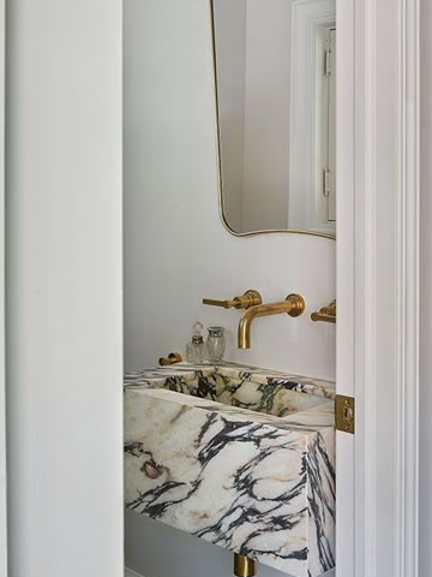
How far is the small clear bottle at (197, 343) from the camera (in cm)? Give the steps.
Edge pixels: (196, 321), (196, 364)
Real size ≈ 11.8 cm
Size in the image = 364 - 321 = 43 px
Focal length ≈ 690 px
Distance from the camera = focal length * real size / size in the image = 690 * 11.8 / 43 = 189.3 cm
